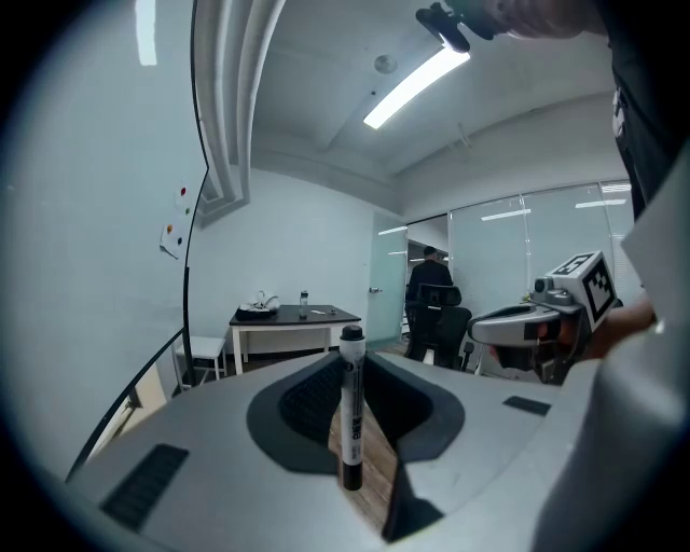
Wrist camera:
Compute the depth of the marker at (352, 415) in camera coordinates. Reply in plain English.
Relative to the camera, the marker at (352, 415) sits at a depth of 0.3 ft.

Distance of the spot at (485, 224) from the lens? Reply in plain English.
The camera sees the spot at (485, 224) at a depth of 5.6 ft.

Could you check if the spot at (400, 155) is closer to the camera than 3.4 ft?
no

